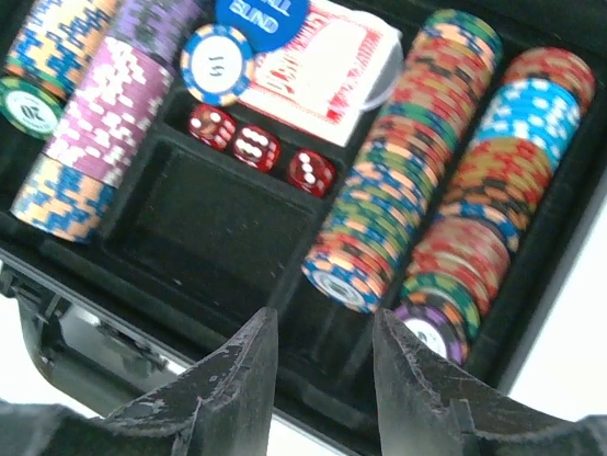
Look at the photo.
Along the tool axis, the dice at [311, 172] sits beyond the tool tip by 4.1 inches.
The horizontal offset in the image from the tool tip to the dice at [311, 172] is 0.3 inches left.
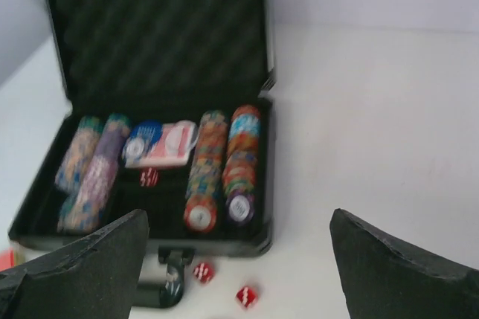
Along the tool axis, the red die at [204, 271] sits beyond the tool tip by 2.6 inches.
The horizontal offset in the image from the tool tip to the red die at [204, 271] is 1.7 inches left.
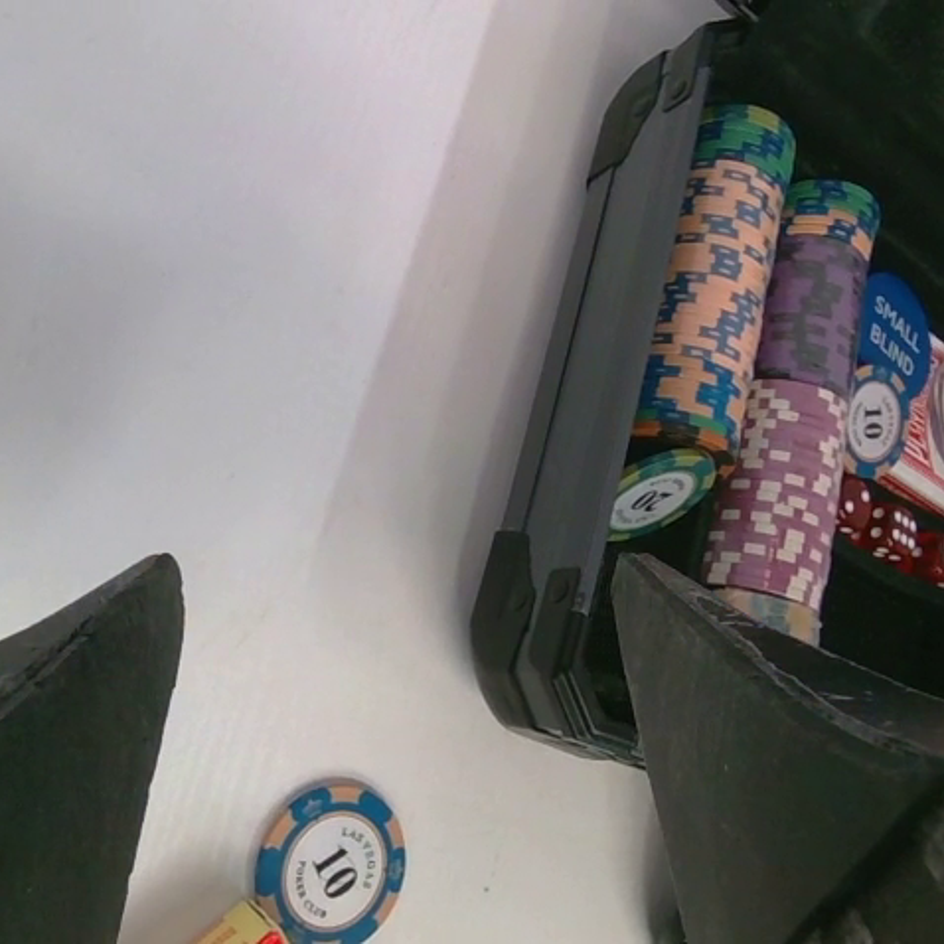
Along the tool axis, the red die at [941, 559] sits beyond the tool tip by 3.7 inches.
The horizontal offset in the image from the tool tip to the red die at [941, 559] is 8.0 inches right.
